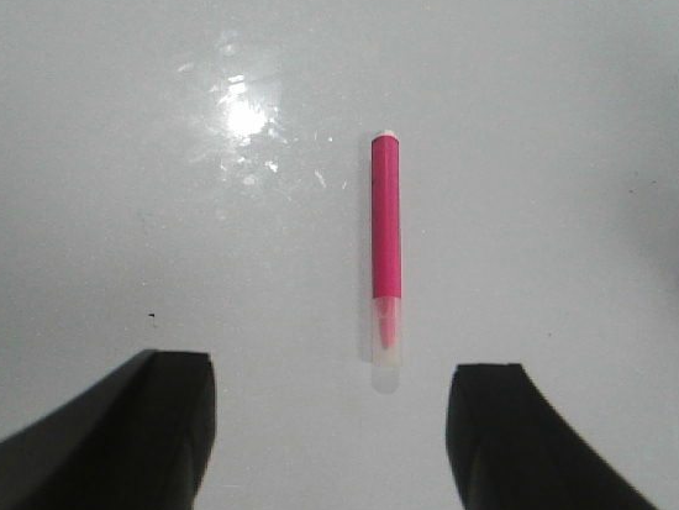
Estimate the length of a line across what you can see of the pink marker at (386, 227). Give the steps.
Physical size ~ 12.8 cm
Opposite edges: (386, 131), (386, 364)
Size in the image = 364 - 131 = 233 px
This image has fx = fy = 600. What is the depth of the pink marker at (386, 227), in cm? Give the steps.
Depth = focal length * physical size / size in the image = 600 * 12.8 / 233 = 33.0 cm
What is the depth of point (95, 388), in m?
0.096
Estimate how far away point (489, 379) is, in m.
0.106
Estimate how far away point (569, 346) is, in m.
0.332
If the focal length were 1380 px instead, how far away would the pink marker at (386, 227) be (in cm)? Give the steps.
Depth = focal length * physical size / size in the image = 1380 * 12.8 / 233 = 75.8 cm
